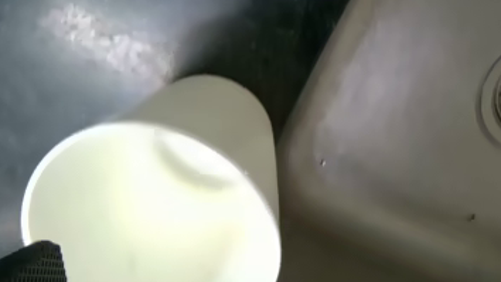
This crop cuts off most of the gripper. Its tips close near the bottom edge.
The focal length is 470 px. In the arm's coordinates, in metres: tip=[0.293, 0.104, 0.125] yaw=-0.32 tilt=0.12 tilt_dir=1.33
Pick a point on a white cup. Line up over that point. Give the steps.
White cup: at (166, 238)
Going straight down, the gripper lands at: (295, 98)
Error right in the image ≈ -0.048 m
Error up in the image ≈ -0.041 m
Image right, in the arm's axes = (cos(yaw), sin(yaw)) = (cos(-0.32), sin(-0.32)) = (0.949, -0.315)
Image up, in the arm's axes = (-sin(yaw), cos(yaw)) = (0.315, 0.949)
Move = error right × image right + error up × image up = -0.048 × (0.949, -0.315) + (-0.041) × (0.315, 0.949) = (-0.058, -0.024) m
Target = tip + move = (0.293, 0.104) + (-0.058, -0.024) = (0.235, 0.080) m
Length of the move = √((-0.058)² + (-0.024)²) = 0.063 m
Lined up before moving (within 0.02 m)? 0.063 ≥ 0.02, so no
